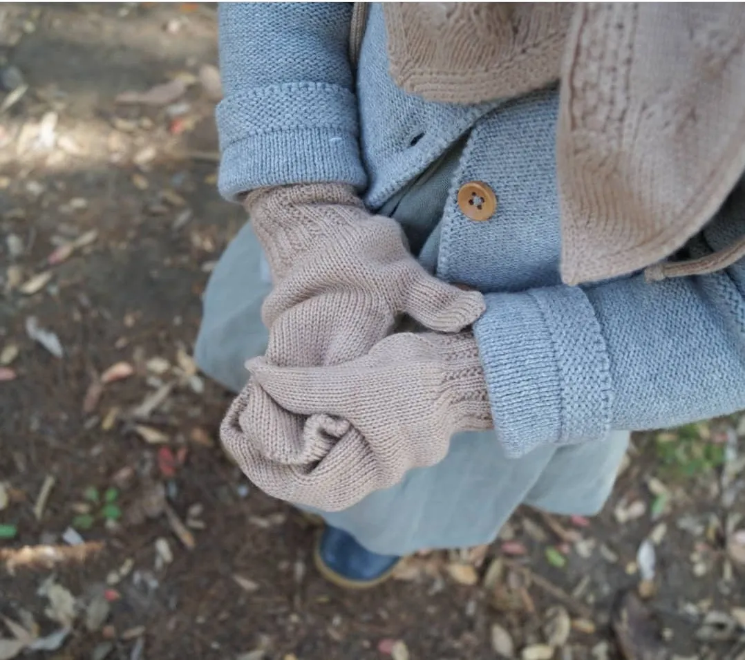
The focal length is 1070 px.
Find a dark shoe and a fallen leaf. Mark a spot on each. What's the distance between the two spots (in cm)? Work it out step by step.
Dark shoe: at (351, 561), depth: about 91.1 cm
Fallen leaf: at (155, 94), depth: about 120.8 cm
Difference across the image: about 51.7 cm
Depth difference = 120.8 - 91.1 = 29.7 cm
Straight-line distance = sqrt(difference across the image^2 + depth difference^2) = sqrt(51.7^2 + 29.7^2) = 59.6 cm
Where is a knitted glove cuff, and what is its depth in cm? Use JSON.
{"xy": [464, 381], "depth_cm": 55.5}
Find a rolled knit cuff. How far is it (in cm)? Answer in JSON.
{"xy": [545, 368], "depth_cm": 54.0}
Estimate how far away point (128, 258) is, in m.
1.087
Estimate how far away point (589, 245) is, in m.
0.480
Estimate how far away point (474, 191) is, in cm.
53.3
